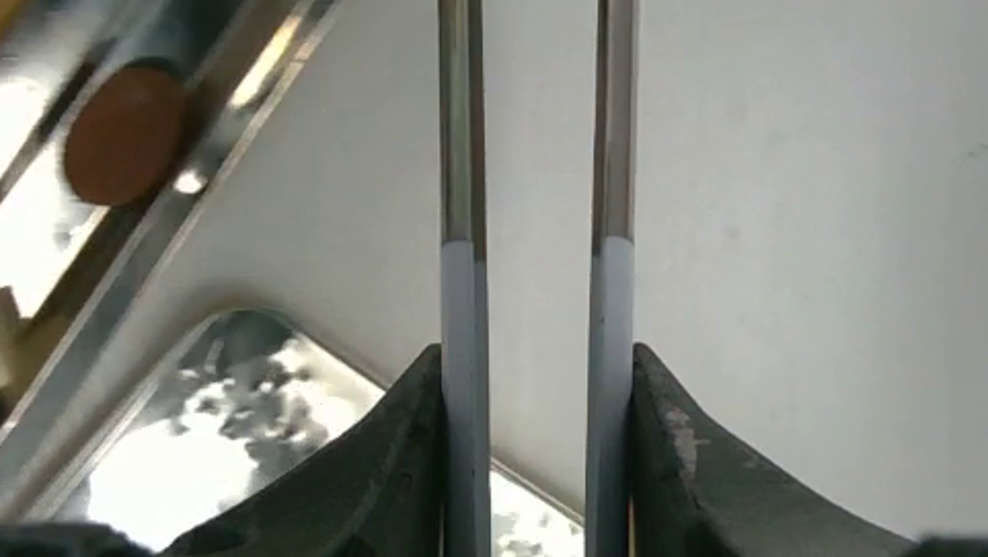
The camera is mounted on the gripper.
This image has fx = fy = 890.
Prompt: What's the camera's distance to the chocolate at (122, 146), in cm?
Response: Approx. 22.2 cm.

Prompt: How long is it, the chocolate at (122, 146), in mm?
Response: Approx. 38 mm.

